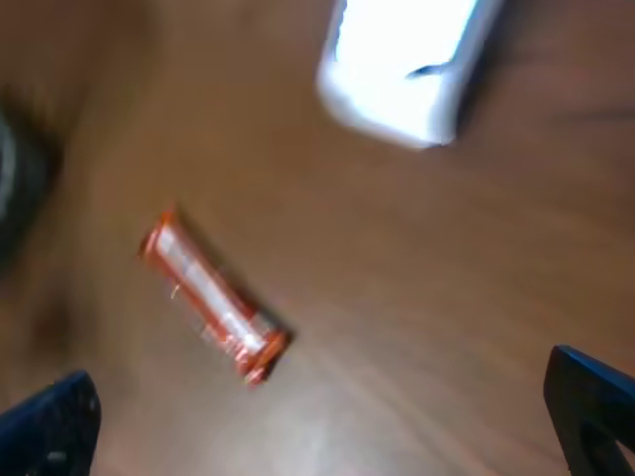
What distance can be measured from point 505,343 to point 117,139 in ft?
1.375

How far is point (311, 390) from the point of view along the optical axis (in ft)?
1.104

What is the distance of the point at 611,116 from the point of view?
0.284m

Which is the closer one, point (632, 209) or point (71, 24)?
point (632, 209)

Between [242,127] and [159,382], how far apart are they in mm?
246

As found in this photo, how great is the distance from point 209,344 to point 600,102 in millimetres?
347

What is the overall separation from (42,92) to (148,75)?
17.6 centimetres

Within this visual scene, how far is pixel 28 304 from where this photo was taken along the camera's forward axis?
48.0 cm

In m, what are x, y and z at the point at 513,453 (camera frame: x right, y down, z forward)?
(0.124, 0.138, 0.278)

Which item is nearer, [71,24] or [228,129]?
[228,129]

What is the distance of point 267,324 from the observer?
35.9cm

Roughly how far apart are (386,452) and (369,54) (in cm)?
27.3

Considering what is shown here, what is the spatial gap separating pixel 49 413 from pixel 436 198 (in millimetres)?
286

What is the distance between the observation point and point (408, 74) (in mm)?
271

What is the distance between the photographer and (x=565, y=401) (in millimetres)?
89

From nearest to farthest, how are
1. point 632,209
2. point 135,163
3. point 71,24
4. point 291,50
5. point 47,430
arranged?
point 47,430 → point 632,209 → point 291,50 → point 135,163 → point 71,24

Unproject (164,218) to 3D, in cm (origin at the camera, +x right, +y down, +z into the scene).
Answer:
(-14.6, -1.9, 41.4)

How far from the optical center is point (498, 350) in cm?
29.0

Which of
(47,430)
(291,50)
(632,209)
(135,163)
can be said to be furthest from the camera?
(135,163)

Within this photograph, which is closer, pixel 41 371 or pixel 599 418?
pixel 599 418

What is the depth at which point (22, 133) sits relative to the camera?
505mm

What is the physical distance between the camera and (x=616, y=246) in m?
0.273

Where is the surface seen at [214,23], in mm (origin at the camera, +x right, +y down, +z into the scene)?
(-103, -215, 433)
